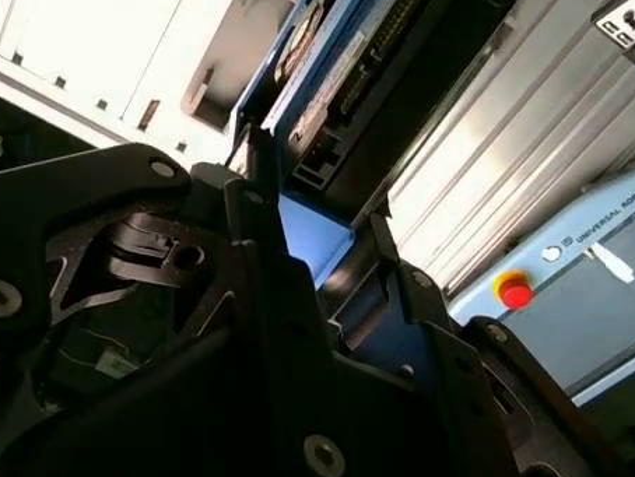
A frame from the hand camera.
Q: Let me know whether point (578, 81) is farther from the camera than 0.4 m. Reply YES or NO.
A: YES
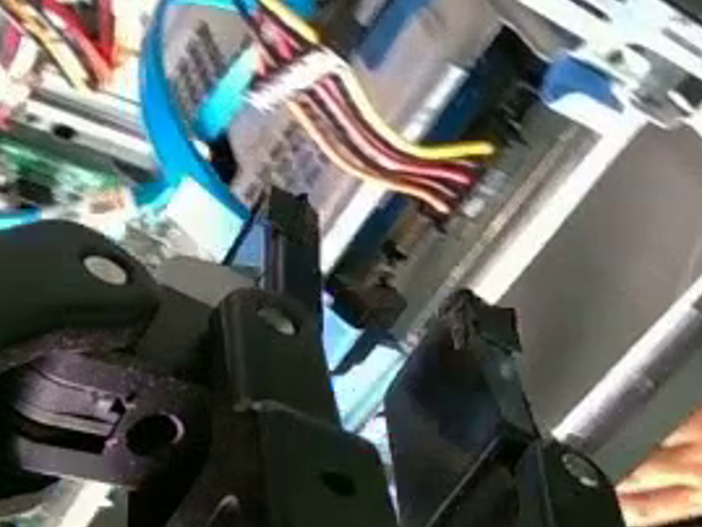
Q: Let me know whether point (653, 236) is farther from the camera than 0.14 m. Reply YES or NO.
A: YES
